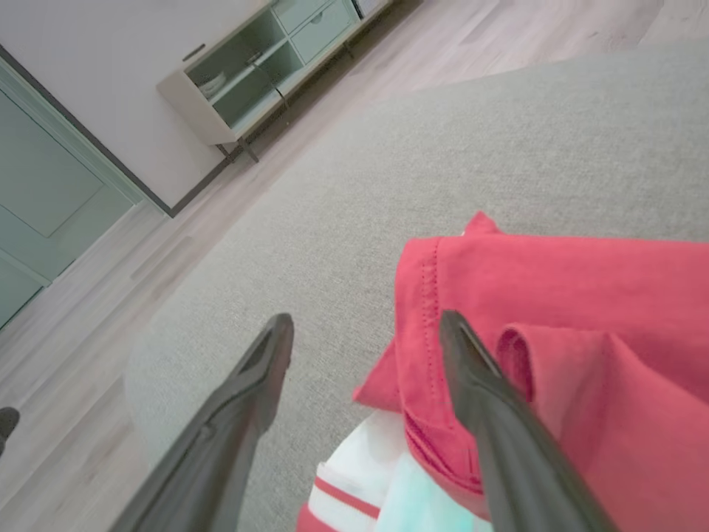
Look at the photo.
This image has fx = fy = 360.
The scene depth at point (x=295, y=440) is 19.1 centimetres.
Seen from the camera, point (x=487, y=413) lies at a depth of 7.1 centimetres.
A string stretched from point (x=438, y=428) to point (x=312, y=196) would measure 29.9 centimetres.
Looking through the camera, point (x=438, y=428) is about 11.1 centimetres away.
Of point (x=28, y=137) and point (x=312, y=196), the one sitting further away is point (x=28, y=137).
From where the picture was taken, point (x=68, y=278) is about 248.9 centimetres away.
